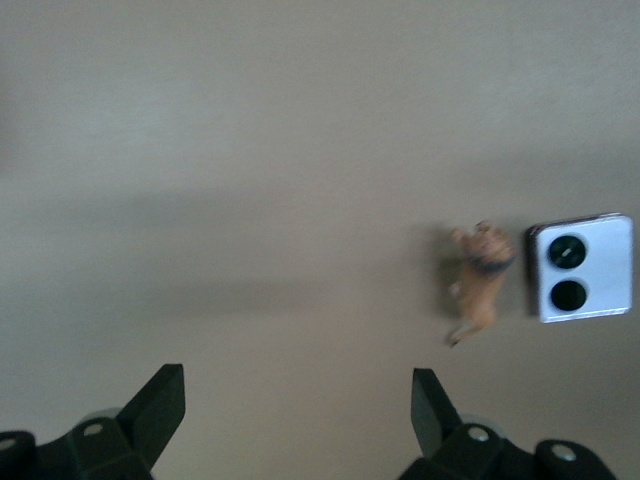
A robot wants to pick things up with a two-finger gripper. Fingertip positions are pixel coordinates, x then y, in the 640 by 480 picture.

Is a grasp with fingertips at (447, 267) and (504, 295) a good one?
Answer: Yes

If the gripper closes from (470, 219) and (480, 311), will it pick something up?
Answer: No

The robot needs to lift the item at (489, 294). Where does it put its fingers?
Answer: [[447, 274], [509, 273]]

